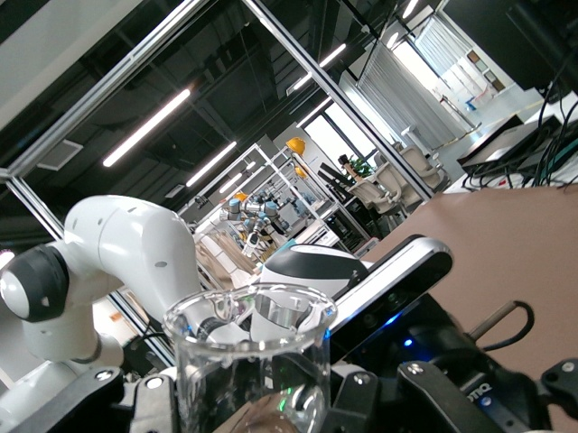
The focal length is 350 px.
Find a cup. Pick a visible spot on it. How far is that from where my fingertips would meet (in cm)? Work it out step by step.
Where the fingertips would meet: at (267, 344), depth ≈ 16.4 cm
Cup: at (251, 345), depth ≈ 9.5 cm
Forward = object depth − fingertip depth = 9.5 − 16.4 = -6.9 cm
Right of the fingertips ≈ 0.0 cm
Down from the fingertips ≈ -2.5 cm
Distance = √(forward² + right² + down²) = √((-6.9)² + 0.0² + (-2.5)²) = 7.3 cm
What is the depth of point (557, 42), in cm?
66.8
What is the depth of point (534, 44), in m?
0.690
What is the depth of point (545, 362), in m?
0.370
